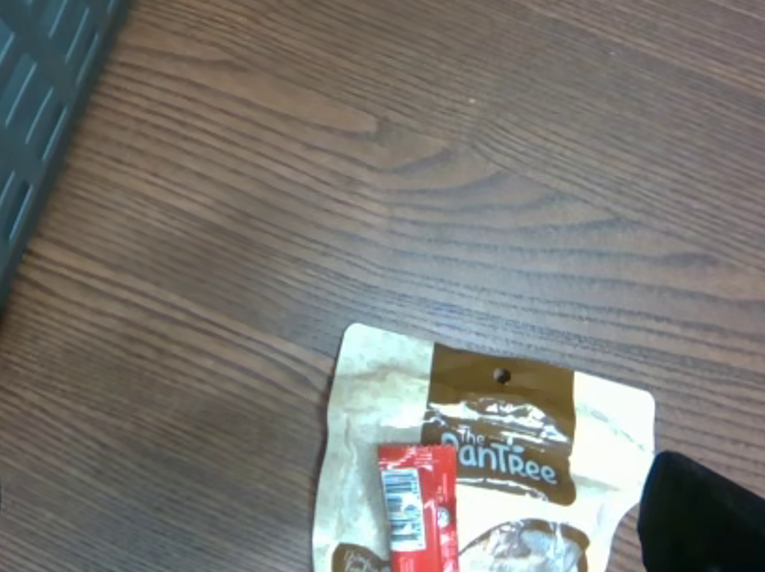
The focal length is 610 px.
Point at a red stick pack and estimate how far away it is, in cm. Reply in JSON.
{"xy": [416, 466], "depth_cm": 26.1}
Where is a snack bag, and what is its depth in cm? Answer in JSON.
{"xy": [545, 429], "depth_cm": 27.7}
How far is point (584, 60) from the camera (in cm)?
31.9
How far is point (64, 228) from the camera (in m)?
0.299
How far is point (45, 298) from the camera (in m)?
0.295
